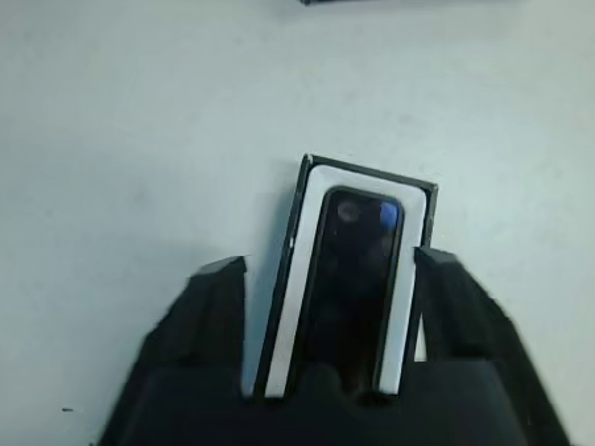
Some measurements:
the surface at (x=58, y=409)/the surface at (x=447, y=195) closer to camera - The surface at (x=58, y=409)
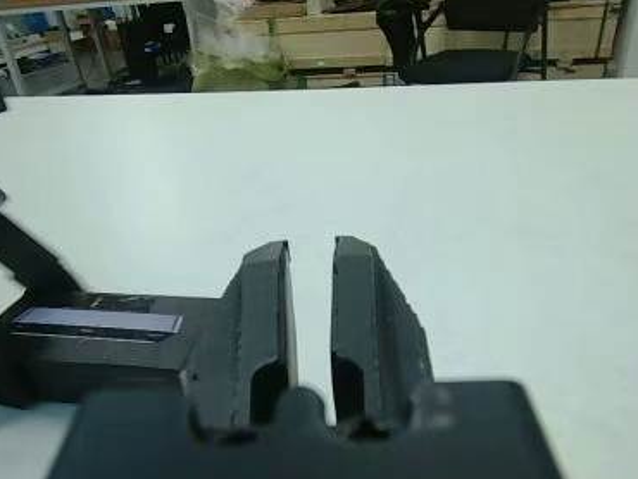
the surface at (x=300, y=71)/the surface at (x=109, y=81) closer to camera - The surface at (x=300, y=71)
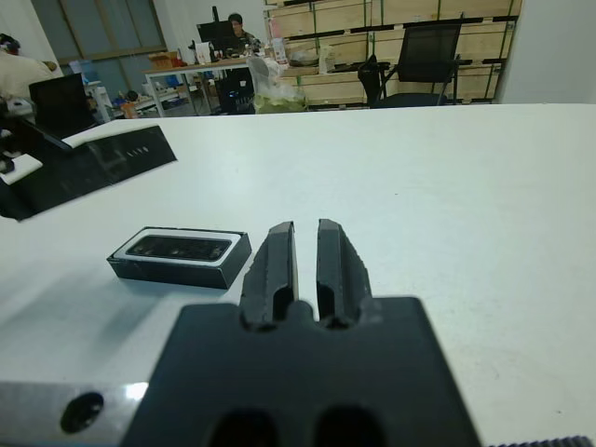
the person at (x=234, y=22)/the surface at (x=538, y=374) closer to camera - The surface at (x=538, y=374)
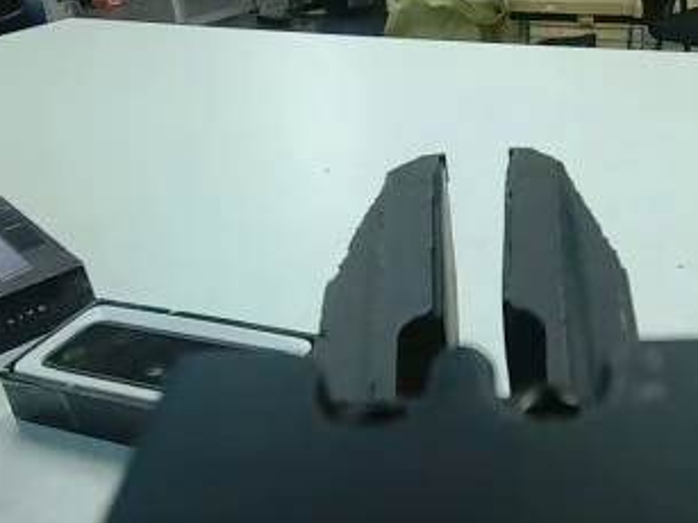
the surface at (x=349, y=46)/the surface at (x=183, y=185) closer to camera - The surface at (x=183, y=185)
